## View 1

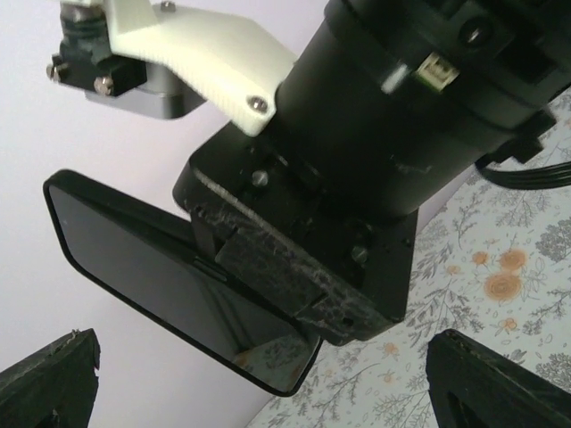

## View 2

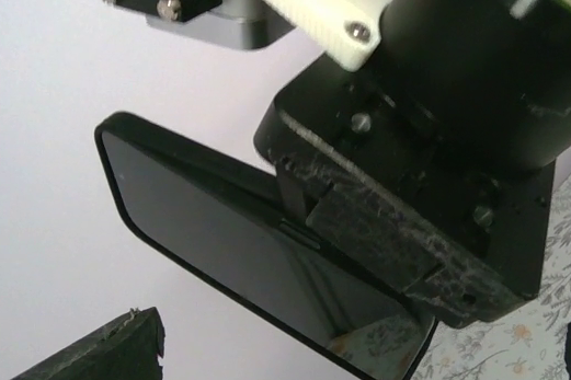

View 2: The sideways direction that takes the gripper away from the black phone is right.
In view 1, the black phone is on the left.
